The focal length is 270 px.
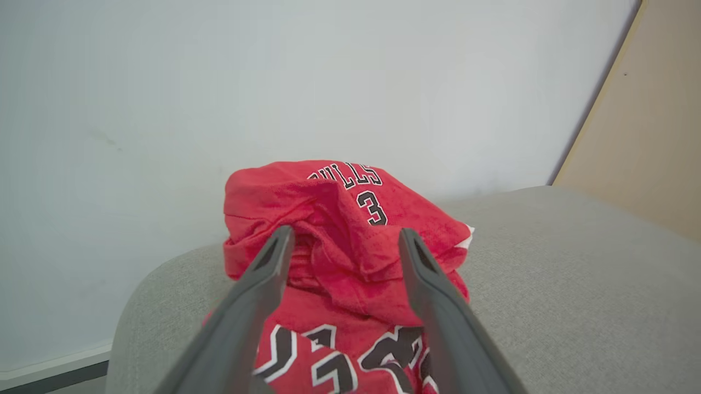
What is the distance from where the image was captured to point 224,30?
1.067ft

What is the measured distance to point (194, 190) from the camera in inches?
15.96

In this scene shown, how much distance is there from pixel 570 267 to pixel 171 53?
552mm

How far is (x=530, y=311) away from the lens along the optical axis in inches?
9.75

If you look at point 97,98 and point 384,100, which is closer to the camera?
point 97,98

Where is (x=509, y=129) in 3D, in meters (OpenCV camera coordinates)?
(0.424, -0.231, 0.689)

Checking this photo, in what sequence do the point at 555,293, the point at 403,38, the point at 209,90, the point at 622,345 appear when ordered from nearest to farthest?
the point at 622,345, the point at 555,293, the point at 209,90, the point at 403,38

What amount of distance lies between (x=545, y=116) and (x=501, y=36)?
33.7 centimetres

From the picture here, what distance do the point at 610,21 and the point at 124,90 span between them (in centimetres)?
109.3

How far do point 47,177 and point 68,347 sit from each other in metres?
0.313

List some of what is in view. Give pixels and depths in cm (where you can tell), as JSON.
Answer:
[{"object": "beige panel", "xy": [645, 137]}, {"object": "clothing", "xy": [339, 219]}, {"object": "grey seat", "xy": [574, 284], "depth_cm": 29.0}]

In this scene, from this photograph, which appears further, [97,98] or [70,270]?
[70,270]

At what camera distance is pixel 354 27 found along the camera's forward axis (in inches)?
15.48

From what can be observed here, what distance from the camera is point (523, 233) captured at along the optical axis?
1.247 feet

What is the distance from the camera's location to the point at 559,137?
84.1cm

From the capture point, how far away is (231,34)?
0.331 meters

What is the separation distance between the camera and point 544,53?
1.984ft

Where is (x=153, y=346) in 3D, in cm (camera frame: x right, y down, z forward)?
(-15.6, 10.4, 21.0)
